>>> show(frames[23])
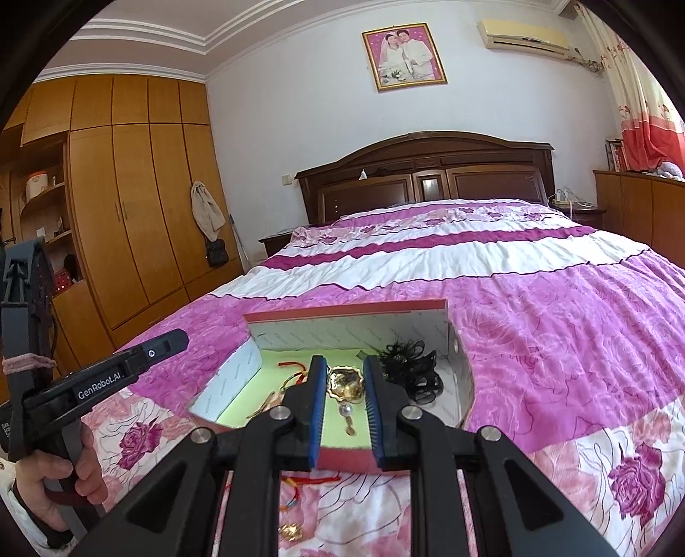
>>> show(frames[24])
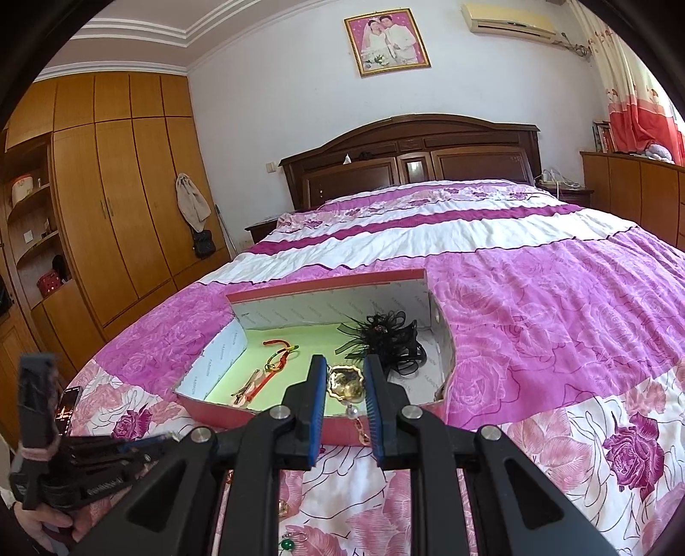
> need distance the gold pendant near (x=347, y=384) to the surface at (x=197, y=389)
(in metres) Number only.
0.244
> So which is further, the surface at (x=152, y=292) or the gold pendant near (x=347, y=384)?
surface at (x=152, y=292)
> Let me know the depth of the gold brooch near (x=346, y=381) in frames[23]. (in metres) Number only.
0.111
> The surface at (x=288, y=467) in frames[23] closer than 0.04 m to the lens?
no
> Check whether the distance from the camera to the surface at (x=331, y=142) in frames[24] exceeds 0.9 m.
yes
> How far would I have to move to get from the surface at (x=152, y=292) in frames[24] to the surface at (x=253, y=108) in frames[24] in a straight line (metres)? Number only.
1.753
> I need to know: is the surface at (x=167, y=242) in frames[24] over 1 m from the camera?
yes
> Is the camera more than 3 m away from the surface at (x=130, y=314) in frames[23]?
no
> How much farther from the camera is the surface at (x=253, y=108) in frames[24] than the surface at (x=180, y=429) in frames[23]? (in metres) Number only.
1.497
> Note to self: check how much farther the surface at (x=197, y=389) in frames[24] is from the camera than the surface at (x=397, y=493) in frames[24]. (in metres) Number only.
0.125
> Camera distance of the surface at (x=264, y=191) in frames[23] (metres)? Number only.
2.166
